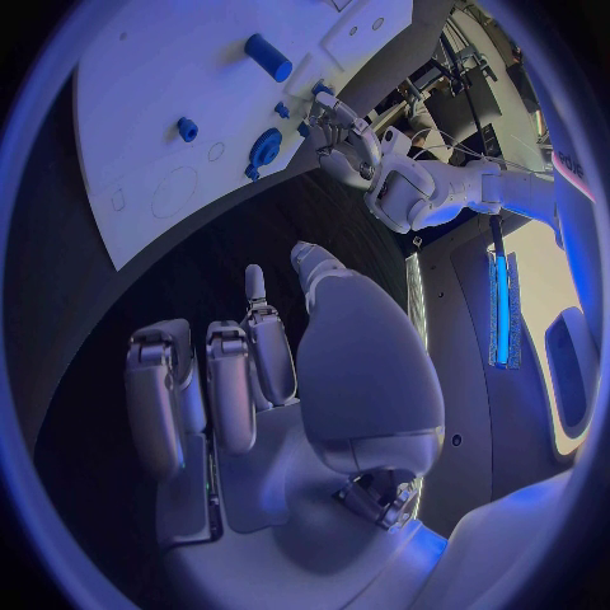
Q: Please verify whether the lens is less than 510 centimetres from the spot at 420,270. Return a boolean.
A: True
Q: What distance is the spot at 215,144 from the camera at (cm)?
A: Approx. 15.1 centimetres
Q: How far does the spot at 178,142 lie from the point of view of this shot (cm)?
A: Approx. 10.9 centimetres
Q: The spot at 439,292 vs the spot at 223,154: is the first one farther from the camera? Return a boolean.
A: True
